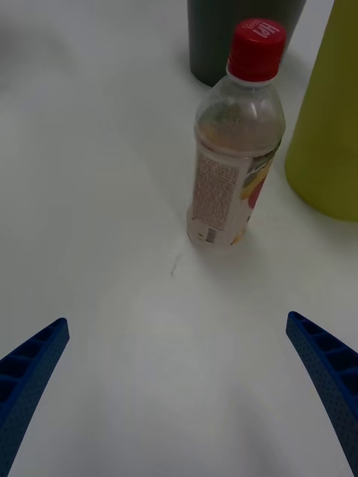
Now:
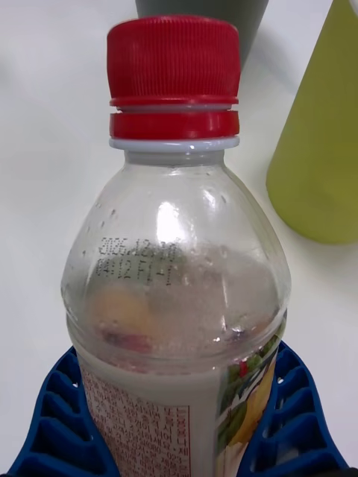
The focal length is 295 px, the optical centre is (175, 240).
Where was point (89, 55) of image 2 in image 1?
[142, 57]
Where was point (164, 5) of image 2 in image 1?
[210, 4]
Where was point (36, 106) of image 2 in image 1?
[91, 85]
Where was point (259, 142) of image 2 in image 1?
hidden
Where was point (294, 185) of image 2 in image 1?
[308, 146]
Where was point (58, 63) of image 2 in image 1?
[116, 60]
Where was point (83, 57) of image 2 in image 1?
[137, 58]
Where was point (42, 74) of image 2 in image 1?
[101, 65]
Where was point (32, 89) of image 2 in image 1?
[90, 73]
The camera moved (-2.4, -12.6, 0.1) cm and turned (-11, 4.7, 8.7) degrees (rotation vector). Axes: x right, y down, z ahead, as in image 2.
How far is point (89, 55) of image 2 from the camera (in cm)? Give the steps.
Match in image 1: (142, 57)
Lens distortion: too large to triangulate
Depth ≈ 45.0 cm
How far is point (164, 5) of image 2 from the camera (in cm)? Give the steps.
Match in image 1: (210, 4)
Lens distortion: too large to triangulate
Depth ≈ 31.9 cm
